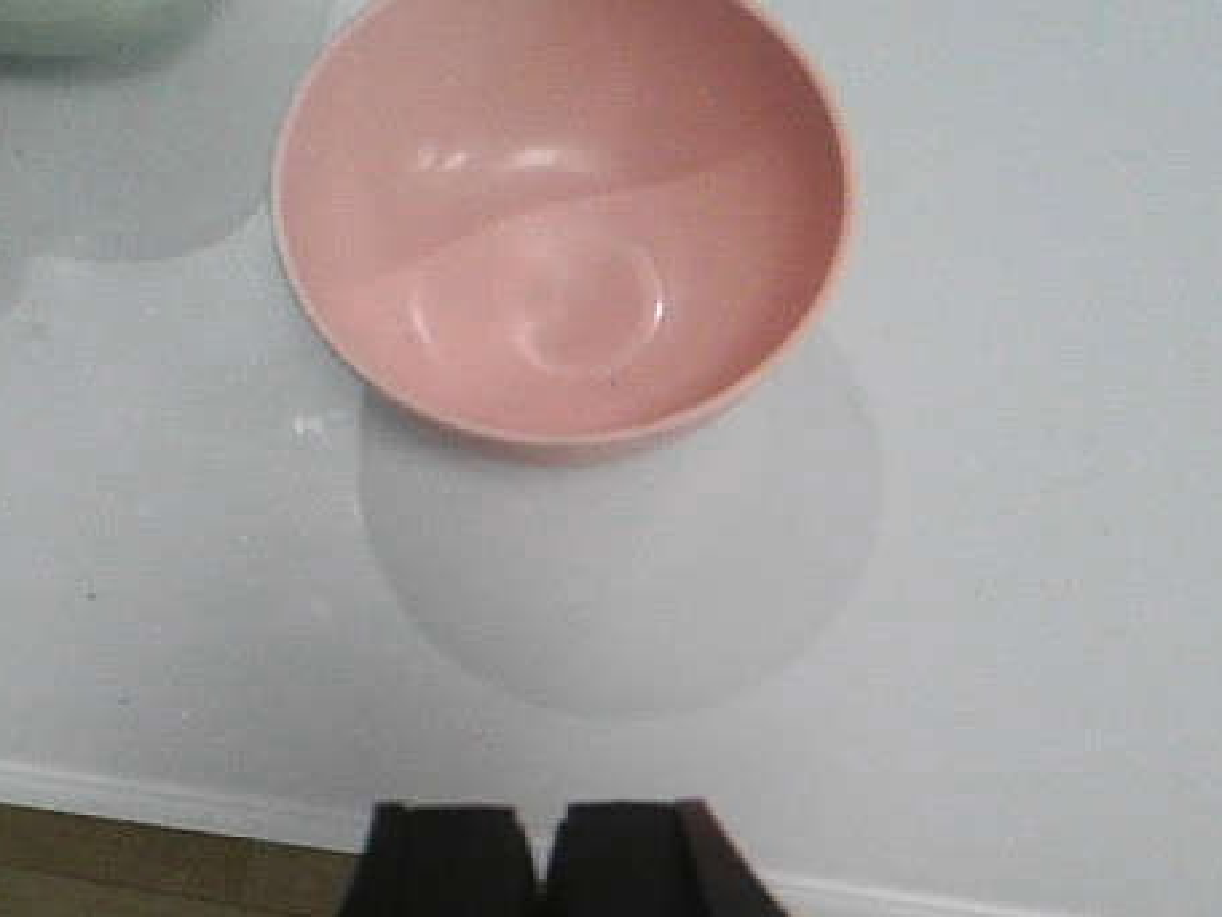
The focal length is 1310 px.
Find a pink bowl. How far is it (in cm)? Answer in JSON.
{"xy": [564, 164], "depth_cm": 36.2}
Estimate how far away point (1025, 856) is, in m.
0.310
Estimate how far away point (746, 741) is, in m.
0.320
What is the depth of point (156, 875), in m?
1.056
